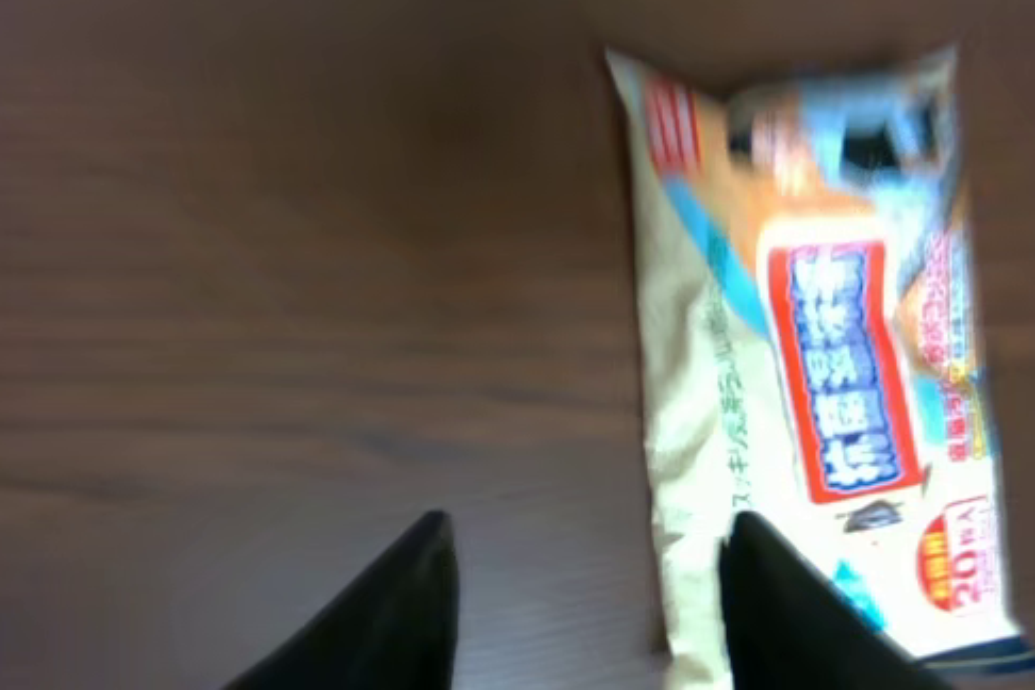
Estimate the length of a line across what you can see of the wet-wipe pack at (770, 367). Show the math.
Actual size ≈ 11.1 cm
Edge pixels: (643, 379), (978, 348)
Size in the image = √((978 - 643)² + (379 - 348)²) = 336 px
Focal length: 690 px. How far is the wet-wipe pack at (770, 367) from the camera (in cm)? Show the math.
Depth = focal length × actual size / size in the image = 690 × 11.1 / 336 = 22.8 cm
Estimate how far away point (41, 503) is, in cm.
20.1
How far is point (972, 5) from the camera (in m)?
0.283
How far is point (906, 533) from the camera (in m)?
0.214
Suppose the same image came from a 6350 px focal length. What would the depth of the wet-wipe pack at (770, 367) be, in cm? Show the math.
Depth = focal length × actual size / size in the image = 6350 × 11.1 / 336 = 209.8 cm
